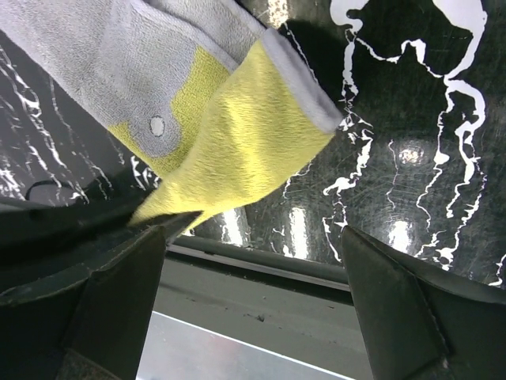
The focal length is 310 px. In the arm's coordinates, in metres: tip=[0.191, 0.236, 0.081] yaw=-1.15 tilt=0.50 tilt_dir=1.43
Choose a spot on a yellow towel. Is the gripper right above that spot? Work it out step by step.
Yellow towel: pixel (267, 120)
Spot straight below the gripper: (300, 163)
Gap right in the image ≈ -0.005 m
Gap up in the image ≈ 0.045 m
Image right, in the arm's axes = (cos(yaw), sin(yaw)) = (cos(-1.15), sin(-1.15)) = (0.408, -0.913)
Image up, in the arm's axes = (-sin(yaw), cos(yaw)) = (0.913, 0.408)
Move = gap right × image right + gap up × image up = -0.005 × (0.408, -0.913) + 0.045 × (0.913, 0.408) = (0.039, 0.023) m
Target = tip + move = (0.191, 0.236) + (0.039, 0.023) = (0.230, 0.259) m
Distance to move = √(0.039² + 0.023²) = 0.045 m
Lined up (within 0.02 m)? 0.045 ≥ 0.02, so no
